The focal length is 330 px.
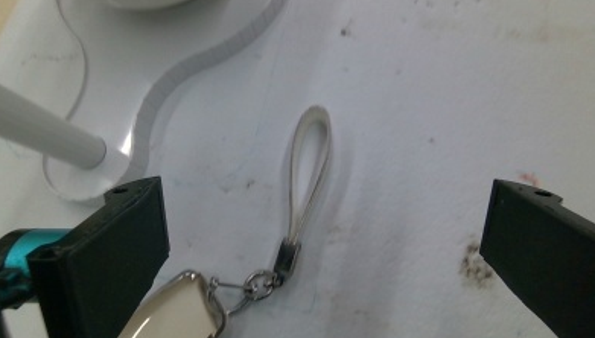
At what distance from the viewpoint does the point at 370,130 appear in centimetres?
19.3

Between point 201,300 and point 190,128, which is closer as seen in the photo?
point 201,300

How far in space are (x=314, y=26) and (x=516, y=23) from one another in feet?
0.410

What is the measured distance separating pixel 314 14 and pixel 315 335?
193mm

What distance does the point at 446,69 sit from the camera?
200 mm

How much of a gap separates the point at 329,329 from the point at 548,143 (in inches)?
6.09

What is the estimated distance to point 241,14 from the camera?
208 mm

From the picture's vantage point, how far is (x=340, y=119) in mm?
196

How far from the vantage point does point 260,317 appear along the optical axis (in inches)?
6.59

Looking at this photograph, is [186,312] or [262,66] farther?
[262,66]

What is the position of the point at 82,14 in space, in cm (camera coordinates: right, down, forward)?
(-14.4, -10.4, 21.8)

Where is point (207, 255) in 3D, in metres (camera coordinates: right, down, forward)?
(-0.049, 0.047, 0.178)

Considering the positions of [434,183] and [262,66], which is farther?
[262,66]

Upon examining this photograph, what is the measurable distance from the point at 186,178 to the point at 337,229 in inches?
3.60

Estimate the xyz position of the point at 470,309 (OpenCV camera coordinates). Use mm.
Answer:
(85, 69, 161)

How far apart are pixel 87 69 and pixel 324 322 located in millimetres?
206

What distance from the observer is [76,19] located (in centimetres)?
21.8

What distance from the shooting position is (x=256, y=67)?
211 millimetres

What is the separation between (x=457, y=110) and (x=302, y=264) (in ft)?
0.408

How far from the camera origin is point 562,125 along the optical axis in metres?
0.185

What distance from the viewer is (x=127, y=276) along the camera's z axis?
0.225 feet
